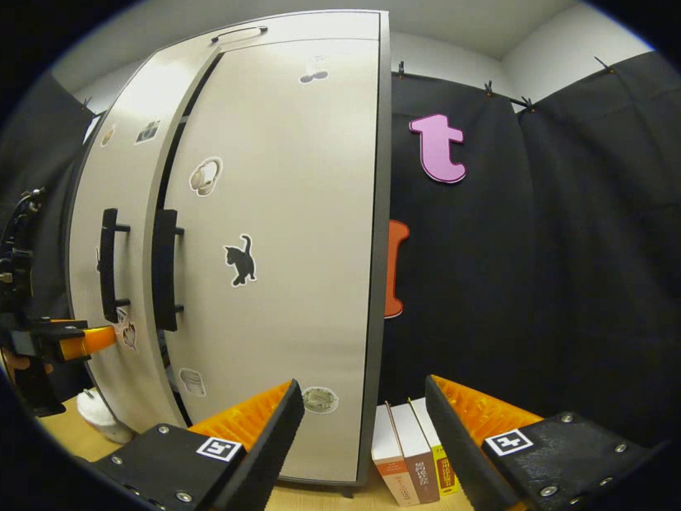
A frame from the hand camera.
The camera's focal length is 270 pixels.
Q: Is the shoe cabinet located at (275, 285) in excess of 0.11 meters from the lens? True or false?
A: True.
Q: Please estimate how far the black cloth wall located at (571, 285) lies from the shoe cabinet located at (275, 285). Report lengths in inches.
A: 32.8 inches.
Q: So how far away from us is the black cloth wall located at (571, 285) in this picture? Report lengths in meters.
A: 0.569 meters.
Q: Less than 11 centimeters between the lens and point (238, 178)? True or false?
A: False.
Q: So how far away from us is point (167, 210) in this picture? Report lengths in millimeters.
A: 224 millimeters.
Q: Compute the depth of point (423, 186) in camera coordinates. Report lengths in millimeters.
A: 740 millimeters.
